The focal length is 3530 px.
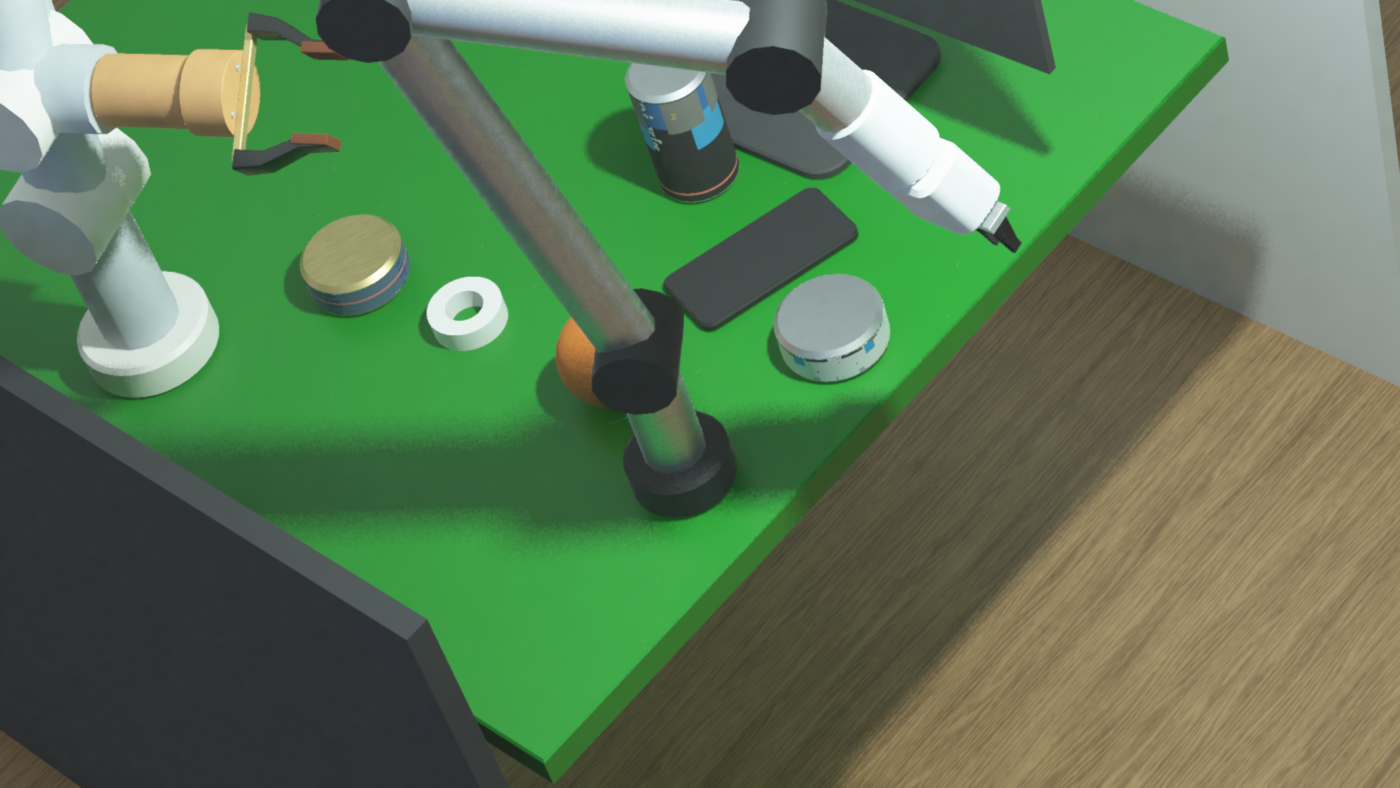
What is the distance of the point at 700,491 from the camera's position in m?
2.595

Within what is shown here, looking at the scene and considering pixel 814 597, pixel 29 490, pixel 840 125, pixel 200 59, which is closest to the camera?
pixel 840 125

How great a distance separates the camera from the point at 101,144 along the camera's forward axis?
270.6 centimetres

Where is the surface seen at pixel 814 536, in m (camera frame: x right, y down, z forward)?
(0.109, 0.136, 3.367)

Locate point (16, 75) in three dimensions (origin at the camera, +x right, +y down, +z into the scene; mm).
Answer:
(-490, -228, 2528)

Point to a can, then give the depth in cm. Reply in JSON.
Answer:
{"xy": [355, 265], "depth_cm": 281.9}

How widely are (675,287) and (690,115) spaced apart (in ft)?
0.442

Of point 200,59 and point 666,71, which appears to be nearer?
point 200,59

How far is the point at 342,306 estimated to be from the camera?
2821mm

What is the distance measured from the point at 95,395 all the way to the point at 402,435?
279 millimetres

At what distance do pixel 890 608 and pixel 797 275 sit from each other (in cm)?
62.9

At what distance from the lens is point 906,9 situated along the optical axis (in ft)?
8.847

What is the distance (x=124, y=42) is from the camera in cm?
311.9

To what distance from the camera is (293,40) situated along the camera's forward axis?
249.7 centimetres

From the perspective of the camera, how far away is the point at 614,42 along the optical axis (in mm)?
2253

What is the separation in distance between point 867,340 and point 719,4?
18.01 inches

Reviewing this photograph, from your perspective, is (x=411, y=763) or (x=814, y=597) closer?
(x=411, y=763)

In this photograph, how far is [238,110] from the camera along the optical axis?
8.240 ft
